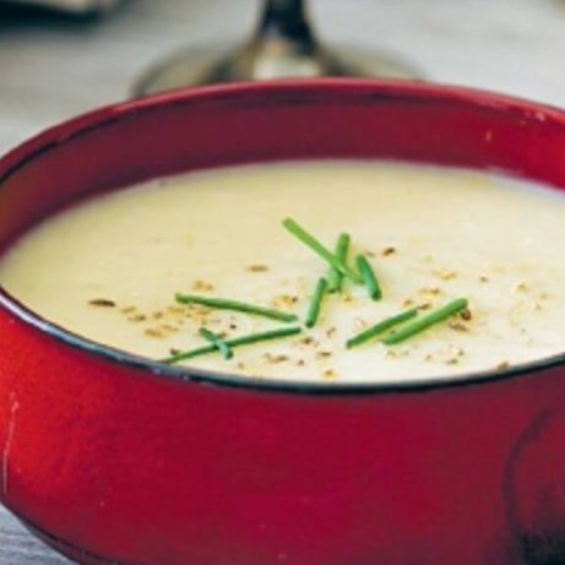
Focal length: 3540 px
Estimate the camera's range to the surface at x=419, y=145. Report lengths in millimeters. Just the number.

728

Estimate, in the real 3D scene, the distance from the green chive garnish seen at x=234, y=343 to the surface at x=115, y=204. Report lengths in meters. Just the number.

0.079

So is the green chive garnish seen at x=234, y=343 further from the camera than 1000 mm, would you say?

No.

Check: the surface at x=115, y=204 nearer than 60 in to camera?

Yes.

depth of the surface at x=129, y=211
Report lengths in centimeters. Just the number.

70.3

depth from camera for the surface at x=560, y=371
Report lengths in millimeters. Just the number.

606

